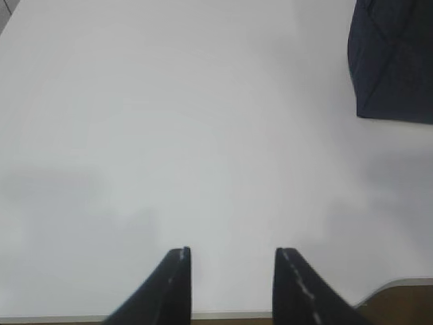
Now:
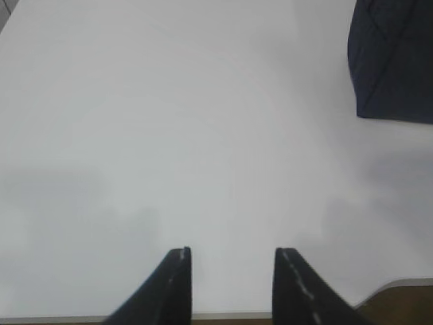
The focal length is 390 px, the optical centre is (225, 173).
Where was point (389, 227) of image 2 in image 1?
[389, 227]
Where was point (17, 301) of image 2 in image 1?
[16, 301]
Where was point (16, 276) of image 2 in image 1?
[15, 275]
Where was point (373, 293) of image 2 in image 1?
[373, 293]
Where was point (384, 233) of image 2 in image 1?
[384, 233]
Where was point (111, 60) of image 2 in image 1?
[111, 60]
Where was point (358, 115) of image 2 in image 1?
[358, 116]
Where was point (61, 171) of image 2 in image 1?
[61, 171]
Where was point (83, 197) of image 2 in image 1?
[82, 197]
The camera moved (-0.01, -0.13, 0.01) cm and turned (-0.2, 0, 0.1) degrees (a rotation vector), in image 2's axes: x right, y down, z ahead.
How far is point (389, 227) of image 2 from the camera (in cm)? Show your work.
Match in image 1: (389, 227)
Lens distortion: small
Corrected for the turn = (389, 227) rotated by (0.2, 0, -0.1) degrees = (389, 225)
Parallax in y = 225 − 227 = -2 px, too small to triangulate
Depth ≈ 32.6 cm
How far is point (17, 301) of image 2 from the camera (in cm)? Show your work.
Match in image 1: (16, 301)
Lens distortion: small
Corrected for the turn = (16, 301) rotated by (0.2, 0, -0.1) degrees = (16, 300)
Parallax in x = 16 − 17 = -1 px, too small to triangulate
Depth ≈ 29.8 cm
